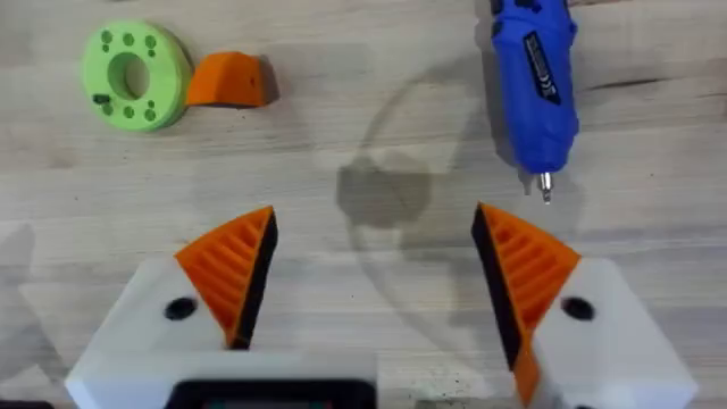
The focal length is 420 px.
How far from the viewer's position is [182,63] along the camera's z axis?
0.338m

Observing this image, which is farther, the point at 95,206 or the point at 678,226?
the point at 95,206

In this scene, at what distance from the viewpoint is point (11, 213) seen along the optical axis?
15.83 inches

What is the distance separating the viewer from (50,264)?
0.407 m

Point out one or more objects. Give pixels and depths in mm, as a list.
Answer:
- screwdriver (533,80): 276 mm

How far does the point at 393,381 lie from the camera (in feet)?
1.244

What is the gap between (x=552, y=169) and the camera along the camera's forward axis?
0.956 ft

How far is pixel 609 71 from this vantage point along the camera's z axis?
1.006ft

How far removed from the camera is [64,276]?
0.408 metres

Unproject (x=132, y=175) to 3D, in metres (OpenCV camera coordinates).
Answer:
(-0.214, -0.020, 0.377)

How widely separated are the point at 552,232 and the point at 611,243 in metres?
0.046

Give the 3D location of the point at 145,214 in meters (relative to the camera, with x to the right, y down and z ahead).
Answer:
(-0.205, 0.015, 0.382)

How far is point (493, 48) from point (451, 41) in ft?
0.105

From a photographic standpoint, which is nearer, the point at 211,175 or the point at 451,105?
the point at 451,105

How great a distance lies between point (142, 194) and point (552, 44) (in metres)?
0.358

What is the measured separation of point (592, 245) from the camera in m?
0.332

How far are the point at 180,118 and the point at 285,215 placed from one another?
0.124m

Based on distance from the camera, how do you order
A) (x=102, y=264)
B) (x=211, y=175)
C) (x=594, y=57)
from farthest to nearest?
1. (x=102, y=264)
2. (x=211, y=175)
3. (x=594, y=57)
